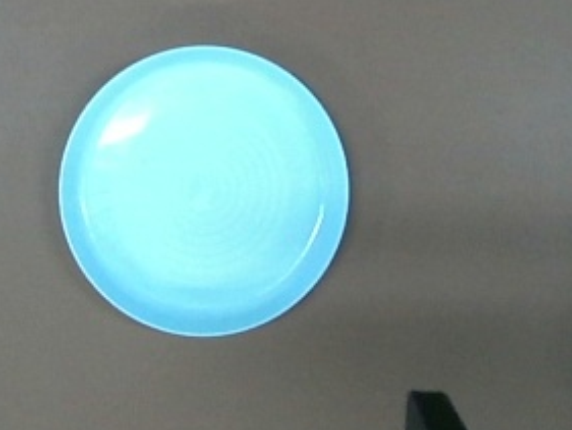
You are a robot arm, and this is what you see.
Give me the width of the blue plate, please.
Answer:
Approx. 18.5 centimeters
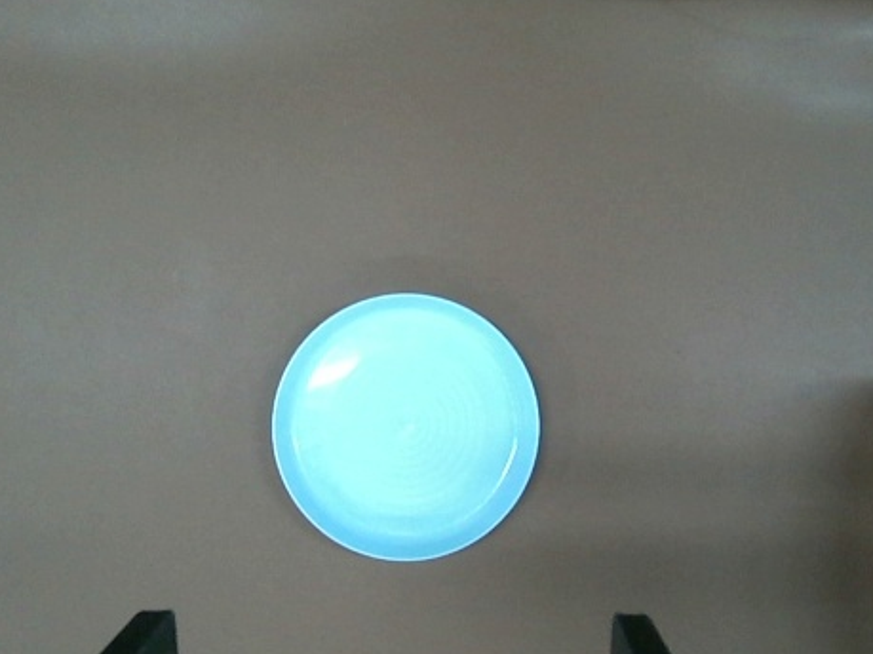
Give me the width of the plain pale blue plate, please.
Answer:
Approx. 18.6 centimeters
